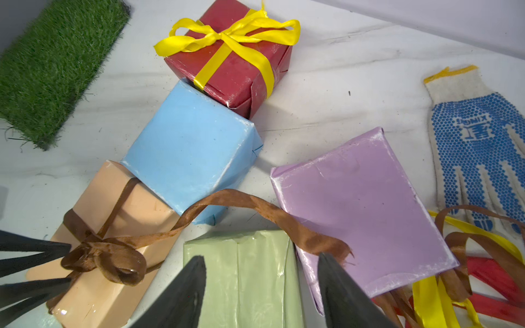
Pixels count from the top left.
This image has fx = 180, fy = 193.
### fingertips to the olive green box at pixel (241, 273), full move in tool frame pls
left 0.020 meters / down 0.101 meters / forward 0.063 meters

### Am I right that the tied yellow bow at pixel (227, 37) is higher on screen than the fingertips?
yep

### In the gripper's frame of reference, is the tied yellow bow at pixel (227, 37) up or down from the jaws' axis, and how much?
up 0.115 meters

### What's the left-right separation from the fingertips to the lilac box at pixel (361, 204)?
right 0.102 meters

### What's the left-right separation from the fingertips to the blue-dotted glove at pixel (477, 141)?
right 0.299 meters

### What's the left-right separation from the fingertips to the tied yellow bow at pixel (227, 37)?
left 0.046 meters

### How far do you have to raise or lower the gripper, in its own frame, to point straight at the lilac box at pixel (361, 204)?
down 0.033 meters

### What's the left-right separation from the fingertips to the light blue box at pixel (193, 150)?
left 0.082 meters

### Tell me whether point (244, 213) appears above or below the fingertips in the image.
above

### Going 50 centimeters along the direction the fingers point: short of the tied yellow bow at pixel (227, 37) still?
nope

